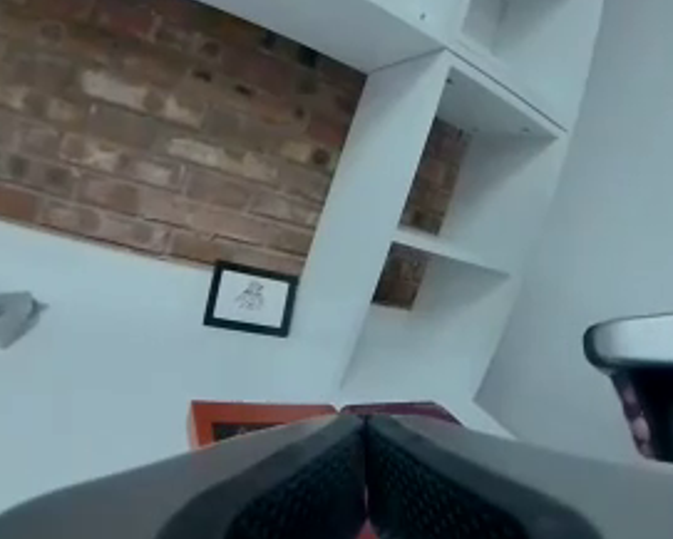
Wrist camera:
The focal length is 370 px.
1. between the spot at <594, 348> and the spot at <659, 58> which is further from camera
spot at <659, 58>
2. Can you see whether the spot at <604, 361> or the spot at <569, 214> is farther from the camera?
spot at <569, 214>
3. Going by depth from the camera, is the spot at <117, 53> the nearer one relative to the spot at <587, 378>?
Yes.
4. Not the pixel distance, the real one: how far is the spot at <604, 361> from the spot at <594, 348> in millimeters? Number only.
9
5. Need depth of the spot at <291, 247> from the camera. Report lengths in millimeters. Number only.
765
